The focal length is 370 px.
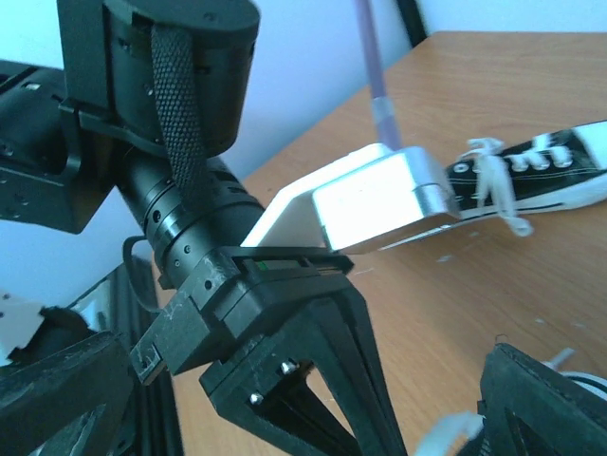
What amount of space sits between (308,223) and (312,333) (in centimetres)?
4.4

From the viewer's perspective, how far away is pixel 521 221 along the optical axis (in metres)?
0.327

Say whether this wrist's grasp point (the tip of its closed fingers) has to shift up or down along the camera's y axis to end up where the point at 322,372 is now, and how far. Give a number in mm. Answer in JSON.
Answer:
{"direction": "down", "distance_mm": 19}

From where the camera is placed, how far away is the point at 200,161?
0.519 ft

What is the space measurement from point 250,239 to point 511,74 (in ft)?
1.727

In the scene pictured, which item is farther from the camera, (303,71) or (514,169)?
(303,71)

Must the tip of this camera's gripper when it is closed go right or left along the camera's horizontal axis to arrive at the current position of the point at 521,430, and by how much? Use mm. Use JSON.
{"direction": "right", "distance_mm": 46}

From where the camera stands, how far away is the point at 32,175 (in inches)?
6.39

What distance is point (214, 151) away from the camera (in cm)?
16.9

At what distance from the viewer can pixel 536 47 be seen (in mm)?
526

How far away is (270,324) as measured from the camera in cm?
13.4

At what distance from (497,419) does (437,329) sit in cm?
25.3

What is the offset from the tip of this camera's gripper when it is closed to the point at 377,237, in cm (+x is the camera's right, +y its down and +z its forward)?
(2.3, -3.0, 2.5)

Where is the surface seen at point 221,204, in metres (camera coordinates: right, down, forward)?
(-0.038, -0.010, 0.171)

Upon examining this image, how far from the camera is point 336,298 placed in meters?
0.159

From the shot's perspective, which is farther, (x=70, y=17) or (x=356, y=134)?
(x=356, y=134)

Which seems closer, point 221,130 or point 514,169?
point 221,130

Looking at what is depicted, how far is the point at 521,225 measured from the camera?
0.328 meters

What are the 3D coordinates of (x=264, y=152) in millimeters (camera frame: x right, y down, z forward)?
(-81, -151, 752)

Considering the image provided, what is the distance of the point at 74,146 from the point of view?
16.4cm

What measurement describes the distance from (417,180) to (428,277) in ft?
0.891

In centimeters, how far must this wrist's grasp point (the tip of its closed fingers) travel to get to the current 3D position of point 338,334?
4.8

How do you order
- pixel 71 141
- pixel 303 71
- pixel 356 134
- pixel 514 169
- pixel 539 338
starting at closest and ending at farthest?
pixel 71 141, pixel 539 338, pixel 514 169, pixel 356 134, pixel 303 71

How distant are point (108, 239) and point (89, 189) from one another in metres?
0.583

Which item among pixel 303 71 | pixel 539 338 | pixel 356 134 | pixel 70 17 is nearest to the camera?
pixel 70 17

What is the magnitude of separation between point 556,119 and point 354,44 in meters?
0.435

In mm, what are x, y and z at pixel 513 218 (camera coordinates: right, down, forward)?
(186, -8, 327)
